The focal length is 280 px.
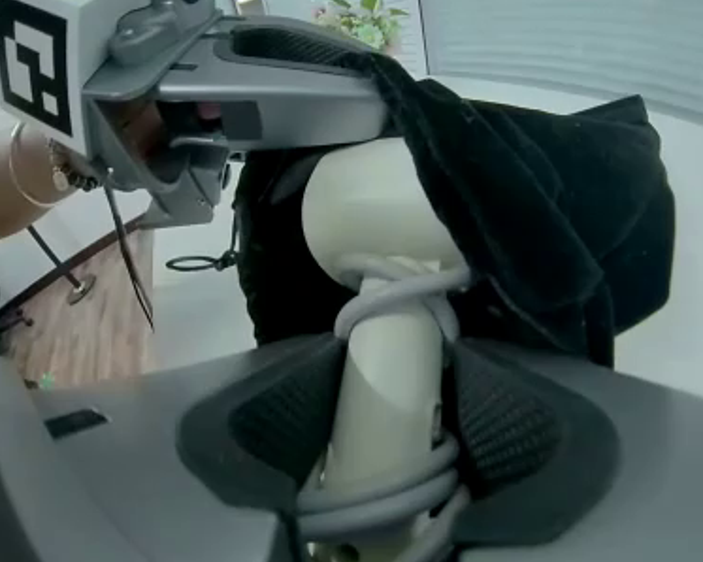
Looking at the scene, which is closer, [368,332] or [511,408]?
[511,408]

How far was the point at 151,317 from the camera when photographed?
0.23 metres

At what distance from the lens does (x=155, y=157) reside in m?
0.11

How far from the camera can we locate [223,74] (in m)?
0.09

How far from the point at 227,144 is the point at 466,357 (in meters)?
0.12

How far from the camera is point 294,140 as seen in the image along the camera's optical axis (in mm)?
113

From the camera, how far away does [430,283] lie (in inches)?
3.70

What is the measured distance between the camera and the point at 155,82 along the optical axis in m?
0.08

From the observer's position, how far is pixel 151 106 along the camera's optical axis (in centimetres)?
9.4

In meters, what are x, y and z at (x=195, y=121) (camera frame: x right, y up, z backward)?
(-0.070, 0.062, -0.102)

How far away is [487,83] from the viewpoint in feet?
1.30

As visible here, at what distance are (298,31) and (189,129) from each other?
0.07 meters

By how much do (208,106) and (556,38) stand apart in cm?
52.6

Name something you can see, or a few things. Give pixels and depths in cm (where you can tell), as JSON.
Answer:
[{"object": "cream hair dryer", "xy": [368, 221], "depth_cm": 10.1}, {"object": "grey cord", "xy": [372, 510]}]

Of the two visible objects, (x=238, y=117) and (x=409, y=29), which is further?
(x=409, y=29)

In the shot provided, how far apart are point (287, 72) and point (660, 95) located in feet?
1.66

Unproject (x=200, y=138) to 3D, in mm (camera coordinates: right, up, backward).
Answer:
(-68, 57, -108)

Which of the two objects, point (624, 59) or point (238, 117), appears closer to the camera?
point (238, 117)
